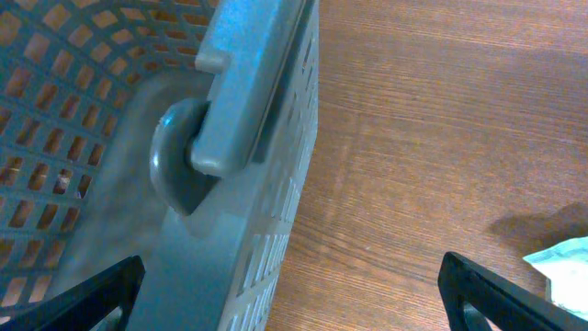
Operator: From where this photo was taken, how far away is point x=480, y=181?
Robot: Around 11.8 inches
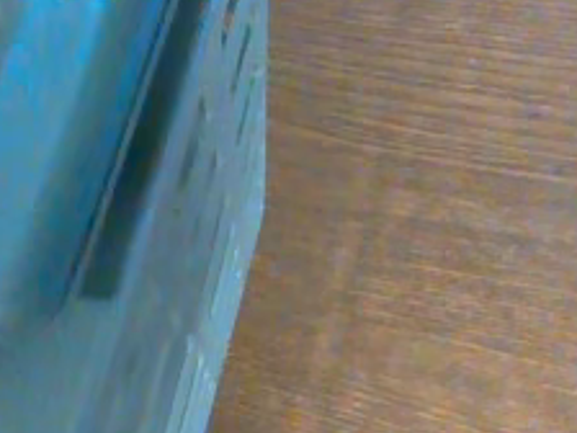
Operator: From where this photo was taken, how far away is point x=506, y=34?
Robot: Around 14.5 inches
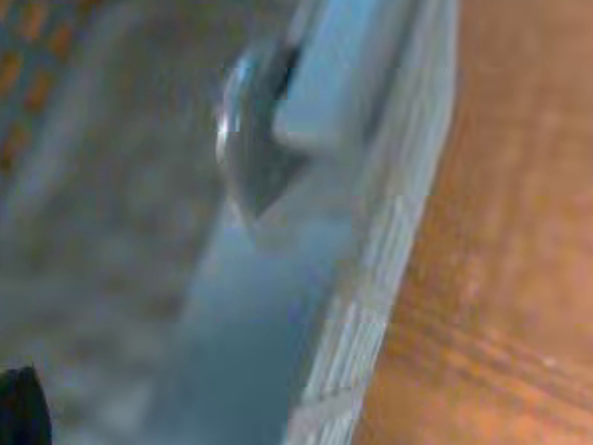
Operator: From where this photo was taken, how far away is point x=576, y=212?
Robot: Around 12.7 inches
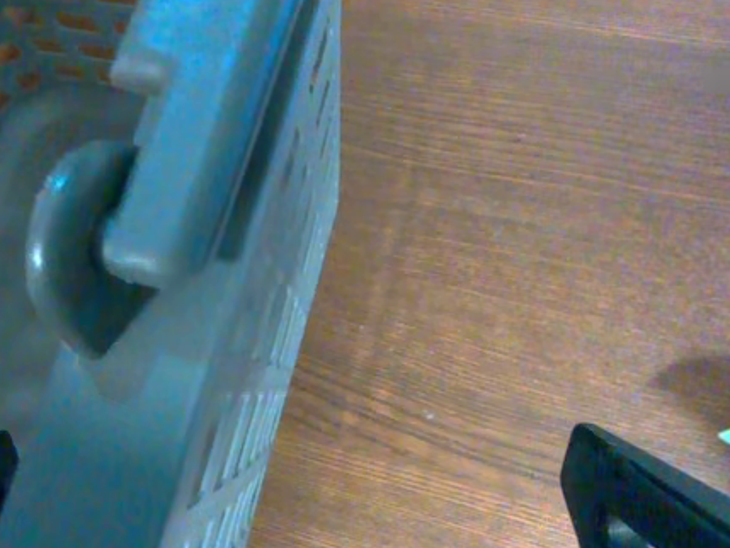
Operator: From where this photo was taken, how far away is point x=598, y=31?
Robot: Around 14.2 inches
